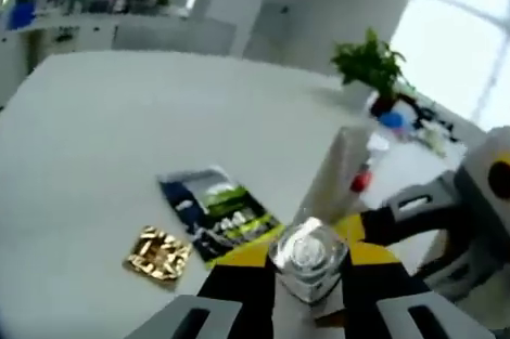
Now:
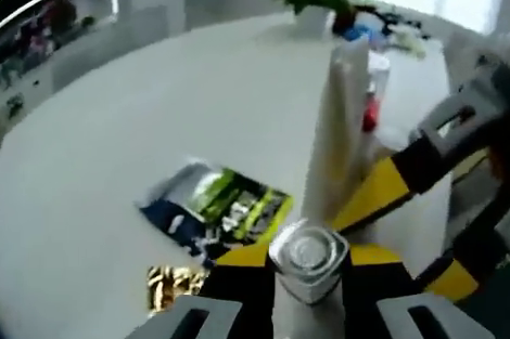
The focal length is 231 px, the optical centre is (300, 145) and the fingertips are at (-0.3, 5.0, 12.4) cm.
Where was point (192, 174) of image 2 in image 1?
[210, 177]
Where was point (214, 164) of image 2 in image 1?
[232, 178]
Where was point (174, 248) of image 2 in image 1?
[175, 221]
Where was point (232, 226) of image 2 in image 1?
[228, 227]
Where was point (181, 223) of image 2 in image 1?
[189, 207]
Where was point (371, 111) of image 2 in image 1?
[363, 178]
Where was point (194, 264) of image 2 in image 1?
[186, 239]
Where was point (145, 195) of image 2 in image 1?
[167, 175]
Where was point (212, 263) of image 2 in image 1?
[203, 248]
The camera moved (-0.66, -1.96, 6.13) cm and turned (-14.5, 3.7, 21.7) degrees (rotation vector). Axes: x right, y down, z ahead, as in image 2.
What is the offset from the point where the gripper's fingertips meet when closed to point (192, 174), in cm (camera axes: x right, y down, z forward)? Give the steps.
In image 1: (210, 177)
Lens distortion: too large to triangulate
Depth by eye ≈ 26.4 cm
Right of the camera ≈ -13.4 cm
Down from the camera ≈ 3.7 cm
From the fingertips = (right, down, depth) - fingertips = (-13.4, 3.7, 26.4) - (-0.3, 5.0, 12.4) = (-13.1, -1.3, 14.0) cm
Between the fingers? no
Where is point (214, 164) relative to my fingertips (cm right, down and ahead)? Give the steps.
In image 1: (232, 178)
Lens distortion: too large to triangulate
Depth by eye ≈ 28.2 cm
Right of the camera ≈ -11.0 cm
Down from the camera ≈ 2.4 cm
From the fingertips = (right, down, depth) - fingertips = (-11.0, 2.4, 28.2) - (-0.3, 5.0, 12.4) = (-10.7, -2.6, 15.8) cm
Between the fingers? no
